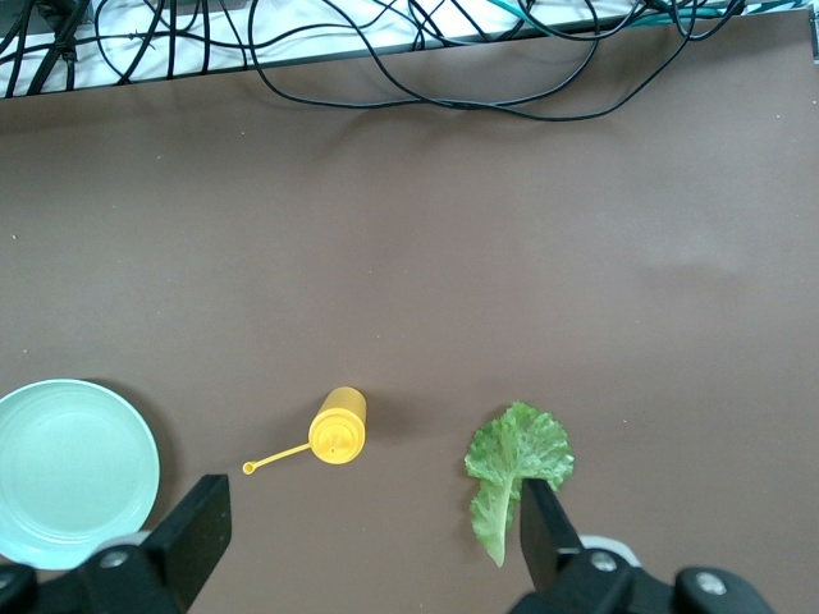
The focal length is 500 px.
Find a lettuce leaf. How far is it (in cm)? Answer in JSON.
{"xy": [525, 444], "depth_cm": 55.8}
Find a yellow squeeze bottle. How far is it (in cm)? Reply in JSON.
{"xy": [337, 435], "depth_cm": 40.9}
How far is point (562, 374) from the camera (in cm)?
57.7
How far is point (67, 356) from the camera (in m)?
0.54
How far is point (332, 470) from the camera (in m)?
0.56
